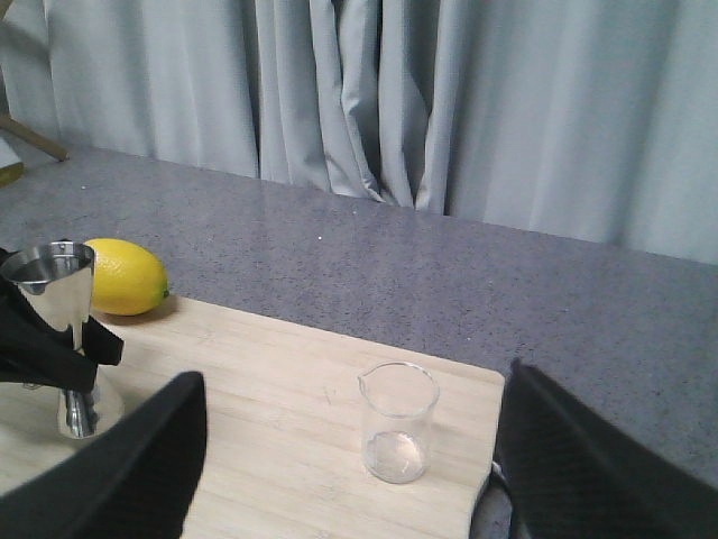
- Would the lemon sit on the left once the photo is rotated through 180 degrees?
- no
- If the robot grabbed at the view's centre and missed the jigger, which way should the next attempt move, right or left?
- left
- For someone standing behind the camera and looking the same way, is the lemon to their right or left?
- left
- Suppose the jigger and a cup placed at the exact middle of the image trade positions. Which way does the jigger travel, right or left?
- right
